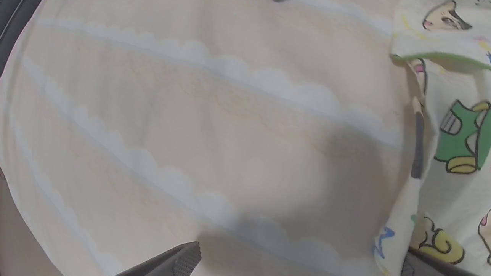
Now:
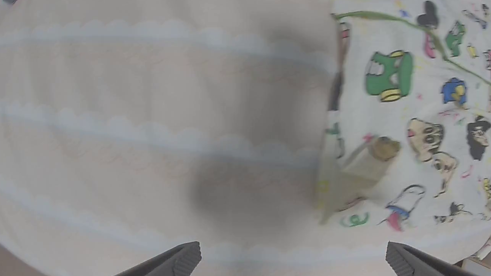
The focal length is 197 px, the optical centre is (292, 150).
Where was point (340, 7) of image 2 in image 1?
[405, 48]
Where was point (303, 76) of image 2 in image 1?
[330, 134]
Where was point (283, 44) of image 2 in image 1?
[313, 87]
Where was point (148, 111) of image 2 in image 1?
[142, 137]
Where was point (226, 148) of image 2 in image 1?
[206, 206]
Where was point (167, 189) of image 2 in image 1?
[137, 226]
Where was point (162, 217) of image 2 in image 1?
[127, 252]
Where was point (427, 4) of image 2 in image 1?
out of view
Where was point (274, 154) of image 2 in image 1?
[263, 232]
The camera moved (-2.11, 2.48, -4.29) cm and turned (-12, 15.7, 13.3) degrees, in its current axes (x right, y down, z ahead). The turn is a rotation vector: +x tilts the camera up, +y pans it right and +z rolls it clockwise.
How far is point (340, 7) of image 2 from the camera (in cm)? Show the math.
Same point in image 1: (405, 48)
Lens distortion: too large to triangulate
Estimated depth ≈ 14.5 cm
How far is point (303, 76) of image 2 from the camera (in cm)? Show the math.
Same point in image 1: (330, 134)
Lens distortion: small
With the camera's turn undone = (330, 134) rotated by (12, -15.7, -13.3) degrees = (266, 89)
Disparity in x = 266 − 303 = -37 px
Pixels from centre = 266 − 292 = -26 px
Depth = (focal length × move right − pixels from centre × move ahead) / disparity = (197 × (-2.11) − (-26) × (-4.29)) / (-37) = (-415.67 − 111.54) / (-37) = -527.21 / (-37) = 14.2 cm
